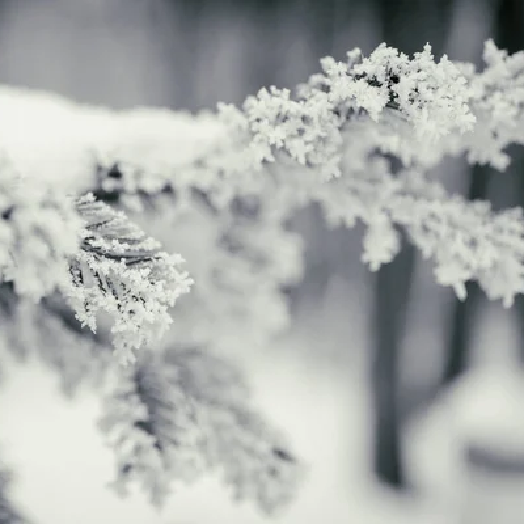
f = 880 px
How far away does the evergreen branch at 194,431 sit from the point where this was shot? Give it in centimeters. Approximately 32 centimeters.
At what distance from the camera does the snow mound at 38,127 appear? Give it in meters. Somewhere near 0.35 meters.
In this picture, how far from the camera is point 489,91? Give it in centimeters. It's 31 centimeters away.
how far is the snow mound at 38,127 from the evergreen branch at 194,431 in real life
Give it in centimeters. Around 13 centimeters, point to point.
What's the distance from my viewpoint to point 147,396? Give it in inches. Around 13 inches.
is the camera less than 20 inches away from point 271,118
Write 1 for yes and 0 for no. 1
